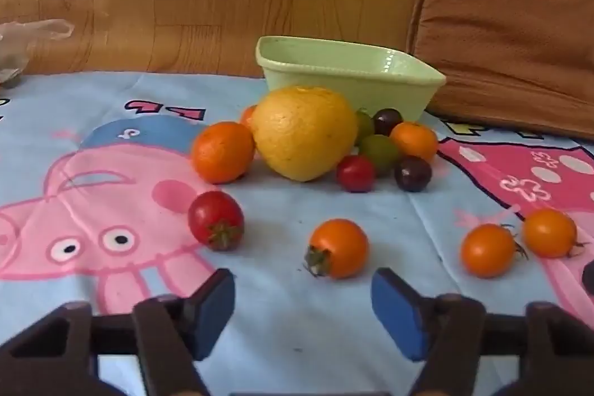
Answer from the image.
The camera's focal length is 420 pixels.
Choose which is longer in real life, the big yellow fruit at 304,127 or the red tomato at 213,214.

The big yellow fruit

Which vertical direction in the frame gets the big yellow fruit at 304,127 over to the red tomato at 213,214?

Down

in this photo, which way does the red tomato at 213,214 have to slide to end up at the big yellow fruit at 304,127: right or left?

Right

Which side of the image would the big yellow fruit at 304,127 move toward on its way to the orange cherry tomato at 550,231, the left or the right?

Right

In the image, does the orange cherry tomato at 550,231 appear up or down from the big yellow fruit at 304,127?

Down

